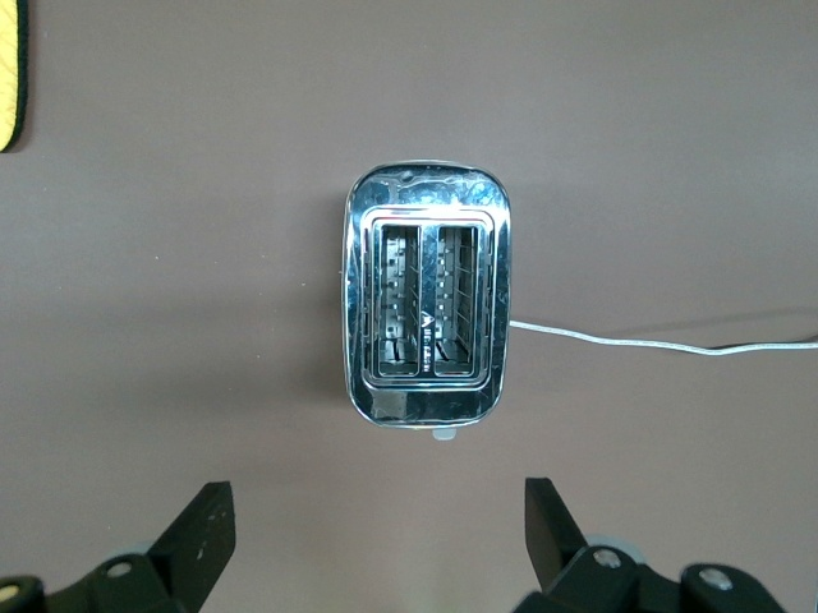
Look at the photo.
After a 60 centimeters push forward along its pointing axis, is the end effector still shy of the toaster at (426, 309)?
nope
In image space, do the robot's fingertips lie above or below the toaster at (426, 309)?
In the 2D image, the robot's fingertips are below the toaster at (426, 309).
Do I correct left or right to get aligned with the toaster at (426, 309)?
Right, no doubt.
